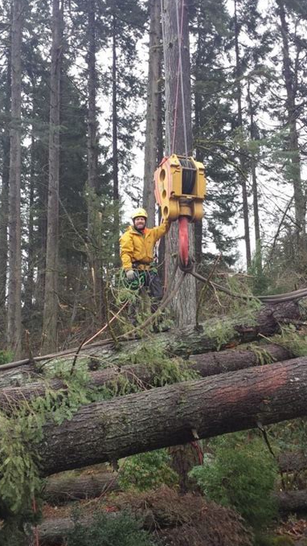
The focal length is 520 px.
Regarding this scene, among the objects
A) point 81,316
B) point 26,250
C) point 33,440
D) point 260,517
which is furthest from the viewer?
point 26,250

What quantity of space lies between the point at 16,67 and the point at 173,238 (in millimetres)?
11456

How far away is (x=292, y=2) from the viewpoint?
11.9 metres

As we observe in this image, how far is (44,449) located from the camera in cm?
338

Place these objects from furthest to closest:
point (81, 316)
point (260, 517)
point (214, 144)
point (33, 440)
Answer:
1. point (81, 316)
2. point (214, 144)
3. point (260, 517)
4. point (33, 440)

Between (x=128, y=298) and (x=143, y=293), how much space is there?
87cm

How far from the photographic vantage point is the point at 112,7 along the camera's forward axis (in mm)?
18727

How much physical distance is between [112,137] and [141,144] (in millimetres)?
1367

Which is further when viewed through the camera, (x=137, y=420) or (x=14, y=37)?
(x=14, y=37)

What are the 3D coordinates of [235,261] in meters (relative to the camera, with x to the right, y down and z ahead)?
(3.01, -0.41, 18.86)

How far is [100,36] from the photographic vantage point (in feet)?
66.9

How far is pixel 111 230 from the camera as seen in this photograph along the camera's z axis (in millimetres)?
11943

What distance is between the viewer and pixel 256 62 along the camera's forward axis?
63.0 feet

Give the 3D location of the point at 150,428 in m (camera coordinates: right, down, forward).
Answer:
(-0.02, 1.09, 3.59)

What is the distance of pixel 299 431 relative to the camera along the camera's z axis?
7.25 meters

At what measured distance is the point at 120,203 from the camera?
12.8 meters

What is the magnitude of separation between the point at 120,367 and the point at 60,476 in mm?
3277

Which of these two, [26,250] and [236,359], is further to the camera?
[26,250]

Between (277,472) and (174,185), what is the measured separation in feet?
11.7

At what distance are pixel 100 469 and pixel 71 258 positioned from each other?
13253 mm

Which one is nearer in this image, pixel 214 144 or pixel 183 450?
pixel 183 450

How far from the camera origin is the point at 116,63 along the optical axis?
74.9ft

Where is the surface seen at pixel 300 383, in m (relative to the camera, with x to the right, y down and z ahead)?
(1.09, 0.82, 3.81)
